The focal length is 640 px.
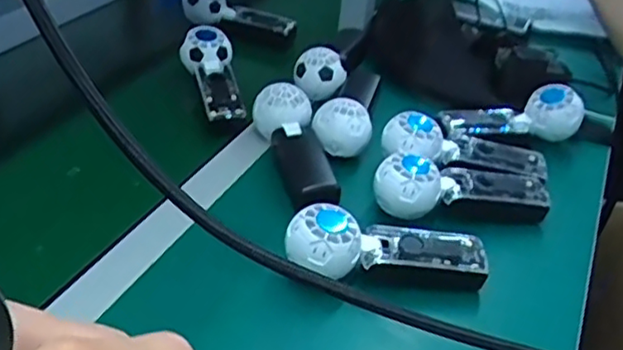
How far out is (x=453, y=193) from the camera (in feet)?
2.042

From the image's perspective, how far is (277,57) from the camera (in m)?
0.961

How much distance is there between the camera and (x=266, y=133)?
70.7cm

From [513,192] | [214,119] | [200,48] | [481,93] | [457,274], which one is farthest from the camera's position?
[481,93]

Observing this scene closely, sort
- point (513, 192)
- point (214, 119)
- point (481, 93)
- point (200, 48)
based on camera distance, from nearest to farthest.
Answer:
point (513, 192)
point (214, 119)
point (200, 48)
point (481, 93)

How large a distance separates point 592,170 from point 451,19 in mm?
275

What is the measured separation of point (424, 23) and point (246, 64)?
275mm

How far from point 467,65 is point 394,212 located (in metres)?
0.389

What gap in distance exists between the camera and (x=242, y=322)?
21.73 inches

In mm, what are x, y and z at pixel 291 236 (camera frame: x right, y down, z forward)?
(-16, 51, 530)

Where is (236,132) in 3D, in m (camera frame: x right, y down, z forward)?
(-0.085, -0.048, 0.724)

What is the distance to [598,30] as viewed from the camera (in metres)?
1.010

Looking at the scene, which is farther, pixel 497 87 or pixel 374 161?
pixel 497 87

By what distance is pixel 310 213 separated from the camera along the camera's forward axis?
1.749ft

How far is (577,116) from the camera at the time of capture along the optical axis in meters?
0.745

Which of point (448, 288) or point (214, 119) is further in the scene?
point (214, 119)

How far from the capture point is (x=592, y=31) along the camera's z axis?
3.364ft

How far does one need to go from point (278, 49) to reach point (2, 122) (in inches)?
30.79

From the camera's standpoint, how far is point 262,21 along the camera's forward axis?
942 mm

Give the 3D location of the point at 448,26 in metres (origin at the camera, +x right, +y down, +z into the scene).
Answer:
(0.191, -0.206, 0.888)

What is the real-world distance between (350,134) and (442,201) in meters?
0.121

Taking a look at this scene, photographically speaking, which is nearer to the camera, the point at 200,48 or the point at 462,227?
the point at 462,227

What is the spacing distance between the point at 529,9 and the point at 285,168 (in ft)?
2.225
